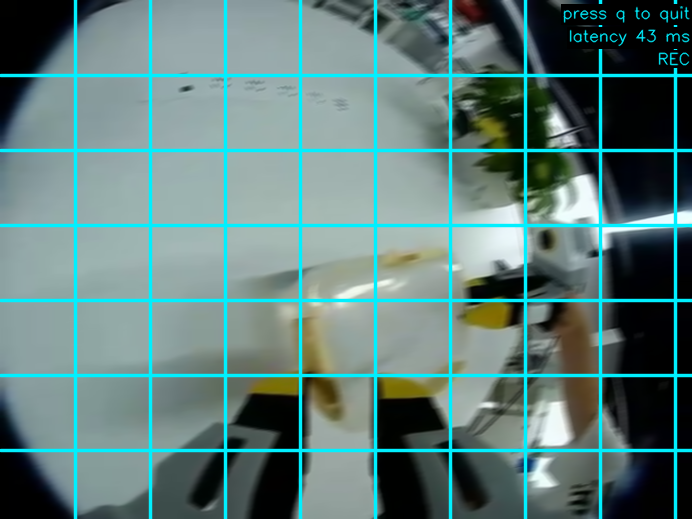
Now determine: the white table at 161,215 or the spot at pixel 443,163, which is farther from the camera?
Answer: spot at pixel 443,163
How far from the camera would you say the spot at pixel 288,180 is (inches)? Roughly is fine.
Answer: 8
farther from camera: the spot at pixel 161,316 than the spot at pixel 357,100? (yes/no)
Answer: no
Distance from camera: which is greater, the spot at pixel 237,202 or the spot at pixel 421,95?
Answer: spot at pixel 421,95
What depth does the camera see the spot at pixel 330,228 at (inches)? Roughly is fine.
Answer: 9
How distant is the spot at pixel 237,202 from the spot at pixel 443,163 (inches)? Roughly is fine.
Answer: 17
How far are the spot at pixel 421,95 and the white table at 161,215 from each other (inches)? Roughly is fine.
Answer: 27
